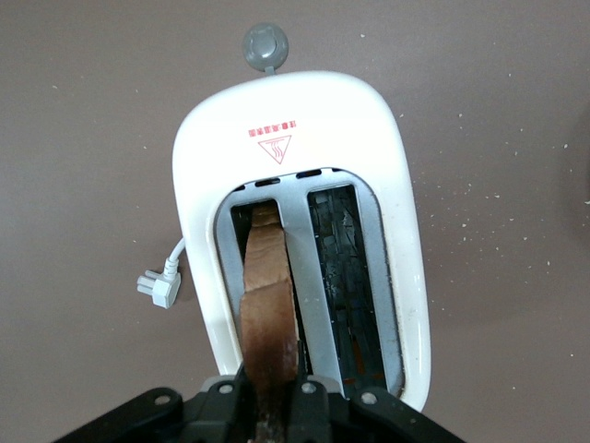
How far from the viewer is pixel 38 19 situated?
321mm

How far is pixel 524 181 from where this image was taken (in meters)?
0.339

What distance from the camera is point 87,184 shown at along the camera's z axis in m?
0.349

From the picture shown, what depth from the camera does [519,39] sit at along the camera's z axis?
314 mm

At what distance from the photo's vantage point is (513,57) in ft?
1.042

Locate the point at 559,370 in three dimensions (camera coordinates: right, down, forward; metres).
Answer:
(0.279, 0.155, 0.378)

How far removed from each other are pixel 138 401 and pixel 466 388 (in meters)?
0.380

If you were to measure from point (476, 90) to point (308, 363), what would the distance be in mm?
281

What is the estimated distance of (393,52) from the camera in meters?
0.319

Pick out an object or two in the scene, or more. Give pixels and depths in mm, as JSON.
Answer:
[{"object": "slice", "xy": [267, 305], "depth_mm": 134}]

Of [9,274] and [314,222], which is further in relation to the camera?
[9,274]

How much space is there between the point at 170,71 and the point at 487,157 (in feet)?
1.006

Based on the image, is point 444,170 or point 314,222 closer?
point 314,222

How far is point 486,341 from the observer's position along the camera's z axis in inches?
14.70

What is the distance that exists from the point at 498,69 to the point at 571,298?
24.0 centimetres

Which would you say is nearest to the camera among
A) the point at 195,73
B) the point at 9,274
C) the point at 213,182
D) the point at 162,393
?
the point at 162,393

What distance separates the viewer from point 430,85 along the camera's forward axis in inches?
12.76

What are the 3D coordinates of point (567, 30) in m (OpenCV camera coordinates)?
(0.237, -0.171, 0.312)
